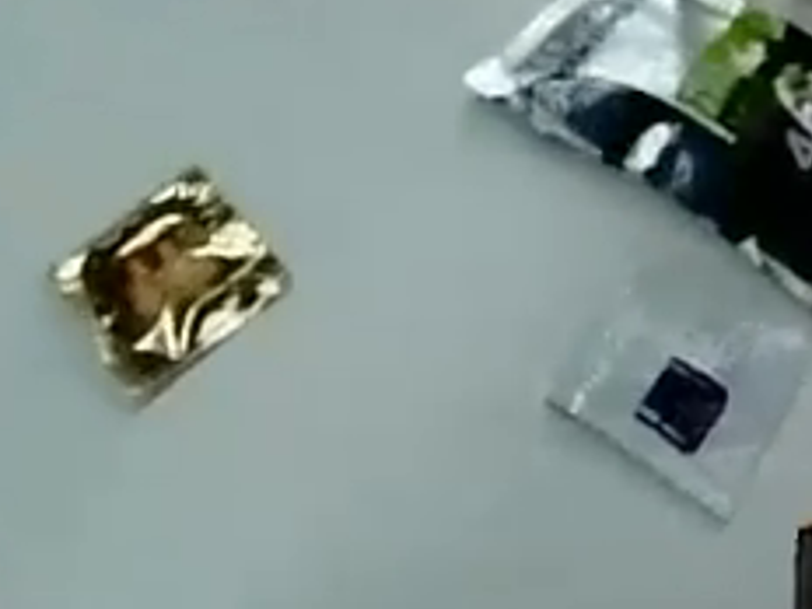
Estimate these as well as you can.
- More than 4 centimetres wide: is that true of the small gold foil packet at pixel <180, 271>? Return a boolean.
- true
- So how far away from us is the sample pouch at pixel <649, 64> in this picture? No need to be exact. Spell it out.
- twenty-six centimetres
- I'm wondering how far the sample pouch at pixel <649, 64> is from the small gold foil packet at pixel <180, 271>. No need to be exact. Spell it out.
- eighteen centimetres
